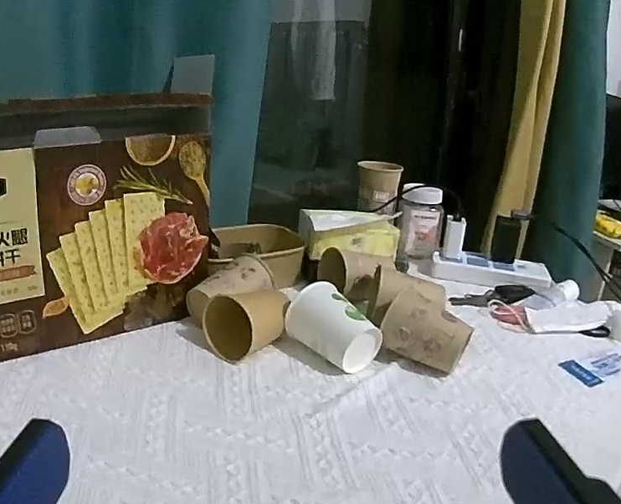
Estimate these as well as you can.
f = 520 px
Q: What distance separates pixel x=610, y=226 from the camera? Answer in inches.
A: around 47.6 inches
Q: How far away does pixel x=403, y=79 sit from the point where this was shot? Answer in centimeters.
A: around 133.6 centimeters
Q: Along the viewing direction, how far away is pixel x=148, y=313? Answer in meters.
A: around 0.551 meters
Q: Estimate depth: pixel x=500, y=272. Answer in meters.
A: around 0.733 meters
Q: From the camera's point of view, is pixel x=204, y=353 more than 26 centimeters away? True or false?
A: true
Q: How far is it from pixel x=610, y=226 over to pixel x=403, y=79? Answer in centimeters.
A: around 68.6 centimeters
